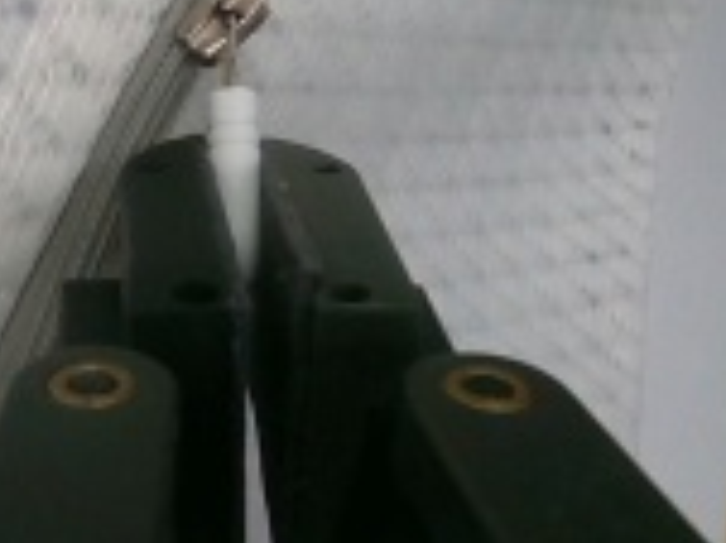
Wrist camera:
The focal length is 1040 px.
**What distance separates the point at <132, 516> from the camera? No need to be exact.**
6 centimetres

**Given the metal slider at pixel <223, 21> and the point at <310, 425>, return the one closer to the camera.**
The point at <310, 425>

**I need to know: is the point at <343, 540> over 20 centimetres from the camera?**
No

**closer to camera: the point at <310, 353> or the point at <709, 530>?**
The point at <310, 353>

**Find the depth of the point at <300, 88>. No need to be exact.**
15 centimetres

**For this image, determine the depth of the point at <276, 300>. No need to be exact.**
9 centimetres

